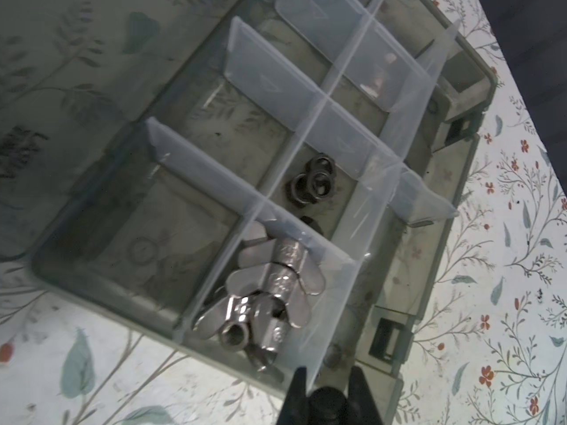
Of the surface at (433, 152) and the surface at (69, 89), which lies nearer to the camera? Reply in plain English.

That's the surface at (69, 89).

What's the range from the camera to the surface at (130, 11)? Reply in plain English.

I'd say 0.209m.

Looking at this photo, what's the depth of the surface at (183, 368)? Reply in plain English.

Approximately 0.187m.

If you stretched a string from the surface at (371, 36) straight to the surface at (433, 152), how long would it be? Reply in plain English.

They're about 0.125m apart.

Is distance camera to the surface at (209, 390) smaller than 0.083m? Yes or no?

no

